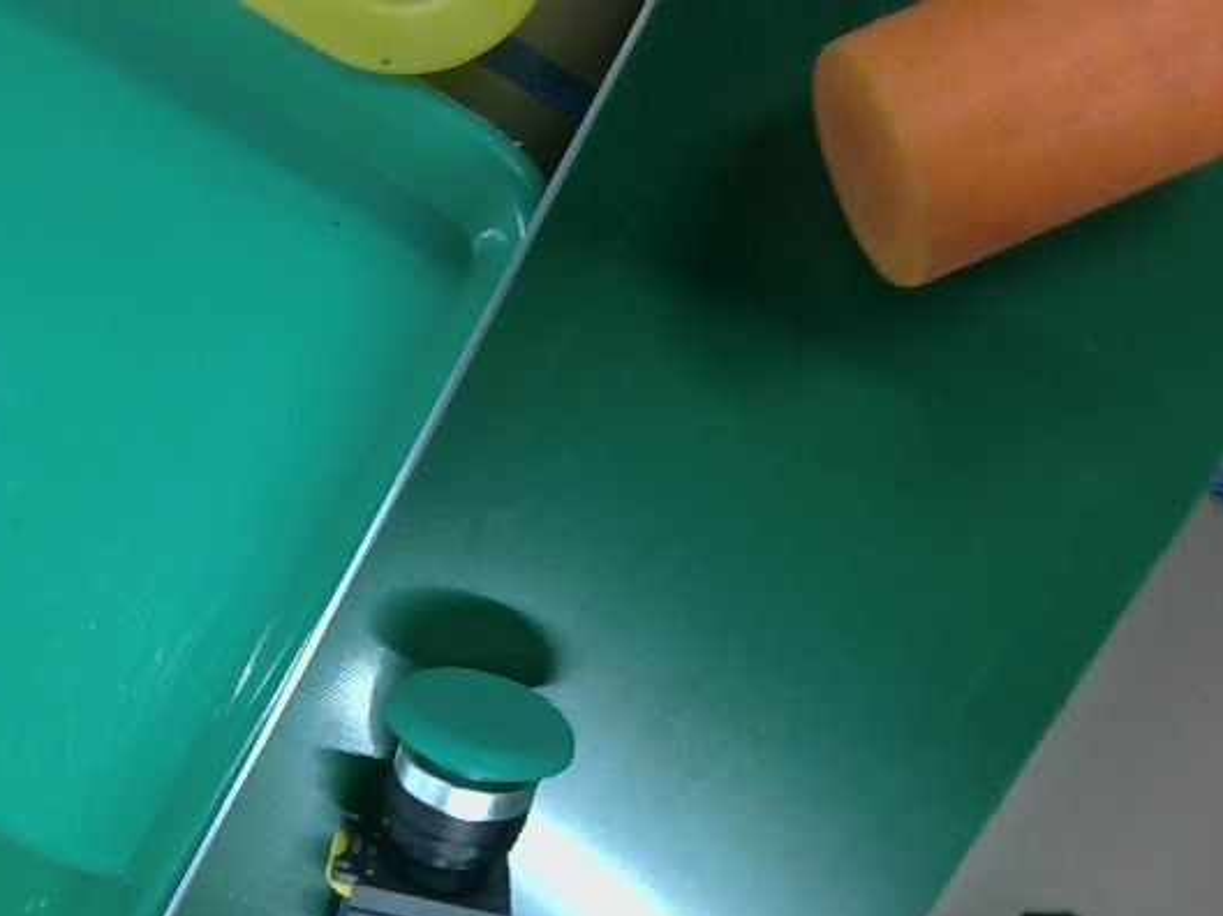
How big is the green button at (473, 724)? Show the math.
True span ≈ 3.9 cm
Edge pixels: (388, 696), (573, 758)
Span in the image = √((573 - 388)² + (758 - 696)²) = 195 px
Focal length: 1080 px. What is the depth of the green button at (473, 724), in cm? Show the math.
Depth = focal length × true span / span in the image = 1080 × 3.9 / 195 = 21.6 cm
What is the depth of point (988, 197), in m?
0.17
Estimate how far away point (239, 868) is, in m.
0.23
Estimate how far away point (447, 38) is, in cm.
23.8
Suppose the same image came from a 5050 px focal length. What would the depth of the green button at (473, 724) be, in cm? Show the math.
Depth = focal length × true span / span in the image = 5050 × 3.9 / 195 = 101.0 cm
